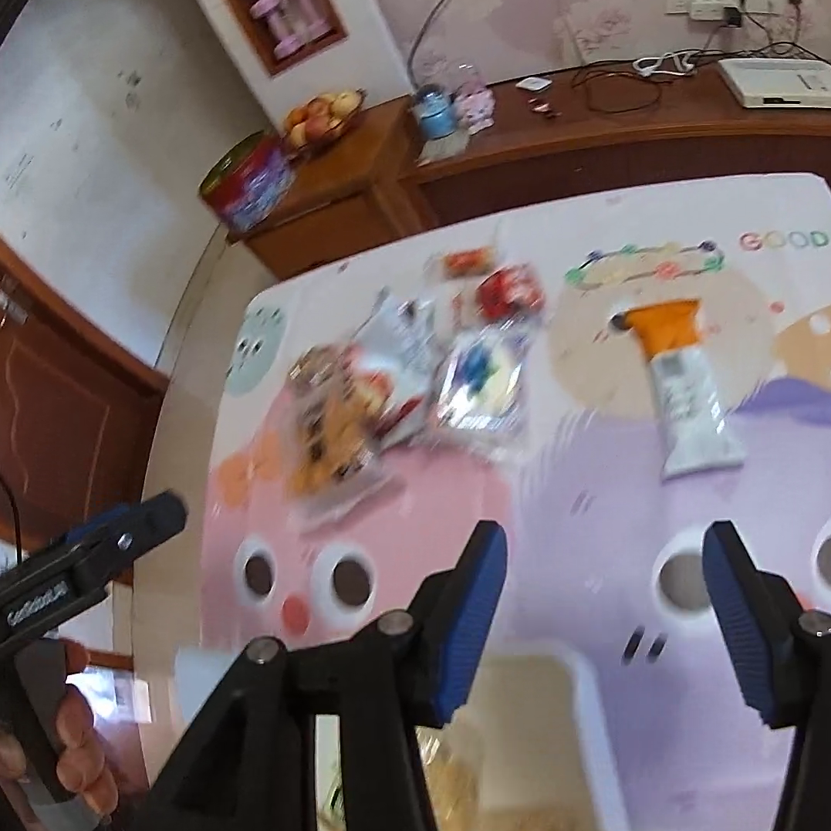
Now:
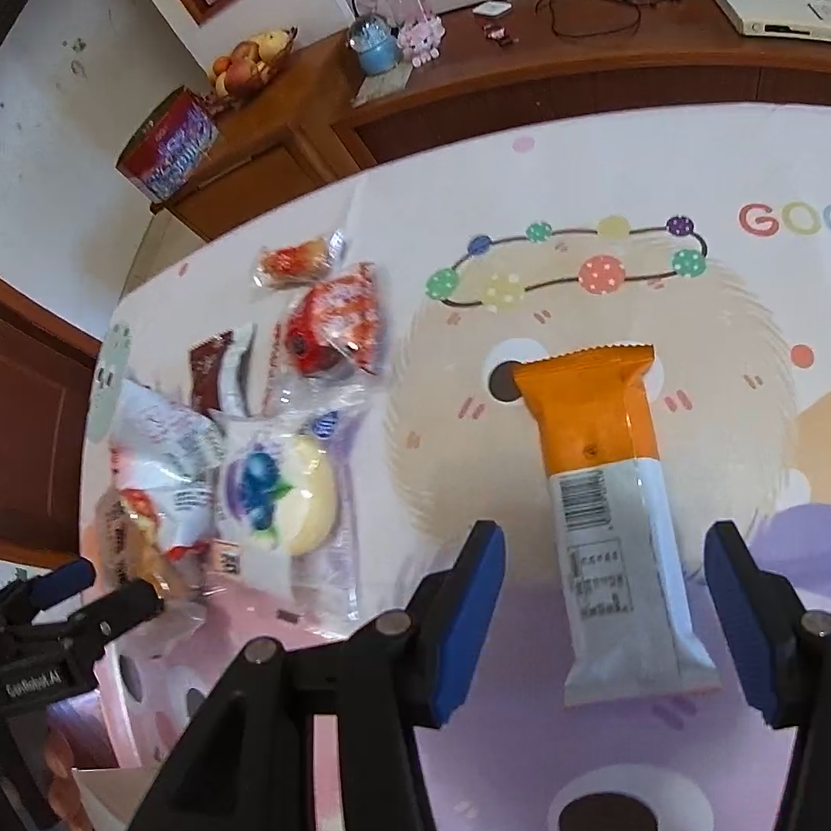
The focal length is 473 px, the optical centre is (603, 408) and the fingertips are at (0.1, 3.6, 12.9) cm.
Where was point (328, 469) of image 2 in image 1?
[515, 367]
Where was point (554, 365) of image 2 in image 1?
[648, 309]
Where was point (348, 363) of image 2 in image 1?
[524, 313]
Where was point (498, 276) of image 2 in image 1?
[608, 272]
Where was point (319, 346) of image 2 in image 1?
[506, 302]
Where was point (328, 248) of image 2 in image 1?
[493, 253]
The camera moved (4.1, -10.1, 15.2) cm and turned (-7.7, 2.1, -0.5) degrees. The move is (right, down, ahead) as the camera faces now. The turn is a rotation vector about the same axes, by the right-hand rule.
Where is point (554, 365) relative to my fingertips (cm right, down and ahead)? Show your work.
Same point in image 1: (648, 309)
Lens distortion: small
With the camera's turn undone = (648, 309) rotated by (7.7, -2.1, 0.5) degrees = (633, 241)
Disparity in y = 241 - 365 = -124 px
Pixels from centre = 241 - 408 = -167 px
Depth = (focal length * move down - pixels from centre * move ahead) / disparity = (473 * (-10.1) - (-167) * 15.2) / (-124) = (-4777.3 - (-2538.4)) / (-124) = -2238.9 / (-124) = 18.1 cm
Right of the camera = (x - centre x) * depth / focal length = (554 - 603) * 18.1 / 473 = -1.9 cm
Down from the camera = (y - centre y) * depth / focal length = (365 - 408) * 18.1 / 473 = -1.6 cm
Offset = (right, down, depth) - fingertips = (-1.9, -1.6, 18.1) - (0.1, 3.6, 12.9) = (-2.0, -5.2, 5.2) cm
Would closing now pinch that exact spot? no
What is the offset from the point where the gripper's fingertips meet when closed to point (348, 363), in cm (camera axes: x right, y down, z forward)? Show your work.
Same point in image 1: (524, 313)
Lens distortion: too large to triangulate
Depth ≈ 18.1 cm
Right of the camera ≈ -10.9 cm
Down from the camera ≈ -1.9 cm
Offset = (right, down, depth) - fingertips = (-10.9, -1.9, 18.1) - (0.1, 3.6, 12.9) = (-11.0, -5.5, 5.2) cm
Would closing now pinch that exact spot? no
